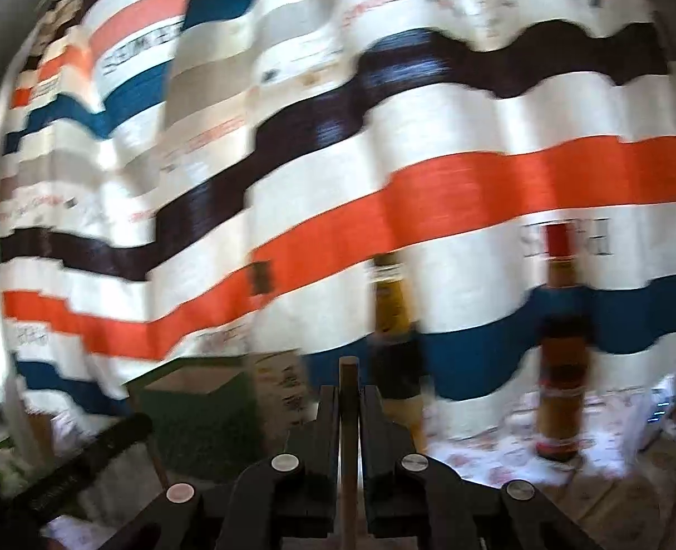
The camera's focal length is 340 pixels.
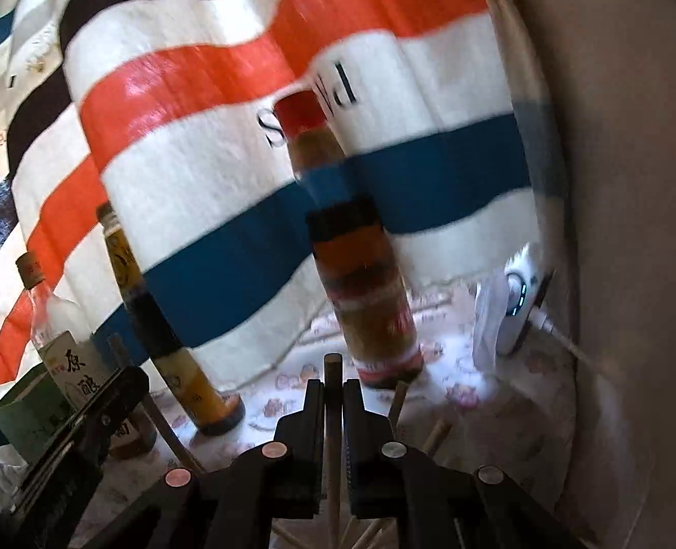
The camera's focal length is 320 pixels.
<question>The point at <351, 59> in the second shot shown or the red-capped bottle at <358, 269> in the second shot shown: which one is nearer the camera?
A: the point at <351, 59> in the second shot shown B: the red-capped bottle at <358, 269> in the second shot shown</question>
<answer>A</answer>
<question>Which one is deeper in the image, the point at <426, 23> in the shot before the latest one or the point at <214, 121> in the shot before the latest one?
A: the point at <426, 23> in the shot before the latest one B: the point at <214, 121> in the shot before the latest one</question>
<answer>B</answer>
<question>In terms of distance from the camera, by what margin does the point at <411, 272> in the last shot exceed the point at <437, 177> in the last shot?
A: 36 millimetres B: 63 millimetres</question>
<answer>A</answer>
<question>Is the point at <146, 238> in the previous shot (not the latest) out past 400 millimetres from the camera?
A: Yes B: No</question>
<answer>A</answer>
